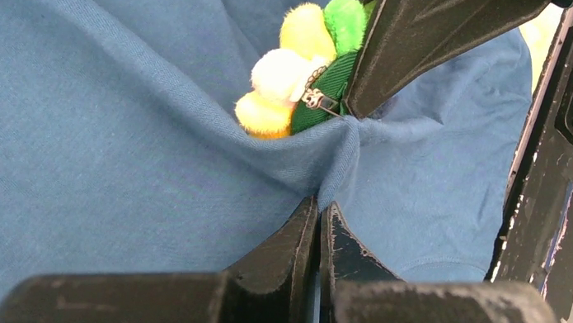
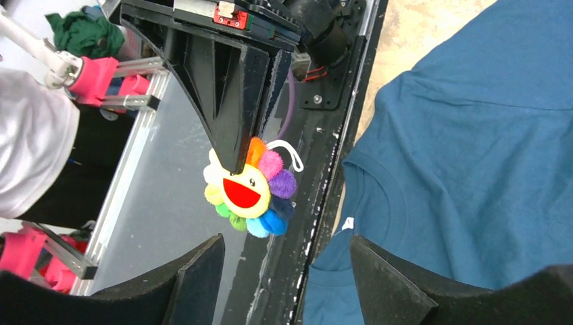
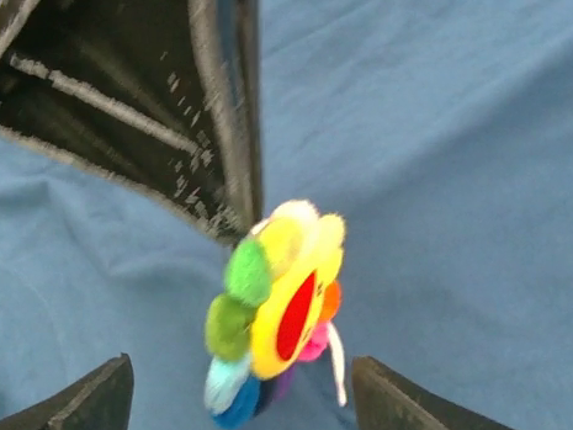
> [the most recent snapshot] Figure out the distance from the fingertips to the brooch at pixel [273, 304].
The fingertips are 1.8 cm from the brooch at pixel [273, 304].
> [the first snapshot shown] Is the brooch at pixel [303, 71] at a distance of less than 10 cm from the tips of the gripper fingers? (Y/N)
Y
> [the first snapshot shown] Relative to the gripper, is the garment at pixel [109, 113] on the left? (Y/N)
Y
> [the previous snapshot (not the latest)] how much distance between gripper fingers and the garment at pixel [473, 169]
27.7 cm away.
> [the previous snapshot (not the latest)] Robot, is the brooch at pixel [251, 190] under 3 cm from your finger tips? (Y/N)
N
